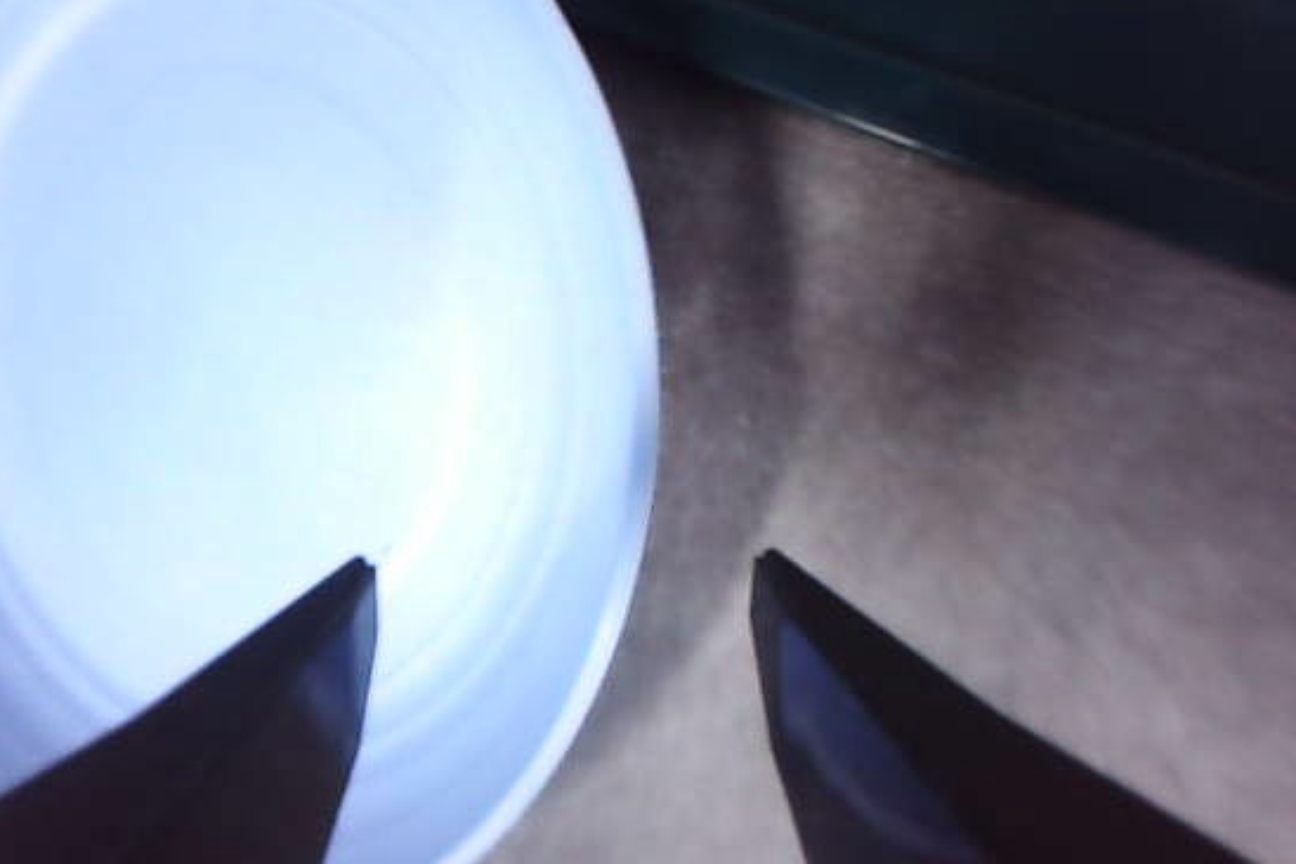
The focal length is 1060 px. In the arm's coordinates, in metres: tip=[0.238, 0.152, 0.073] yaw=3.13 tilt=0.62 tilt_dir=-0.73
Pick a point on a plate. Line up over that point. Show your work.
Plate: at (220, 265)
Spot straight below the gripper: (652, 554)
Error right in the image ≈ -0.096 m
Error up in the image ≈ 0.043 m
Image right, in the arm's axes = (cos(yaw), sin(yaw)) = (cos(3.13), sin(3.13)) = (-1.000, 0.012)
Image up, in the arm's axes = (-sin(yaw), cos(yaw)) = (-0.012, -1.000)
Move = error right × image right + error up × image up = -0.096 × (-1.000, 0.012) + 0.043 × (-0.012, -1.000) = (0.095, -0.044) m
Target = tip + move = (0.238, 0.152) + (0.095, -0.044) = (0.333, 0.108) m
Length of the move = √(0.095² + (-0.044)²) = 0.105 m
Lined up already (within 0.02 m)? 0.105 ≥ 0.02, so no
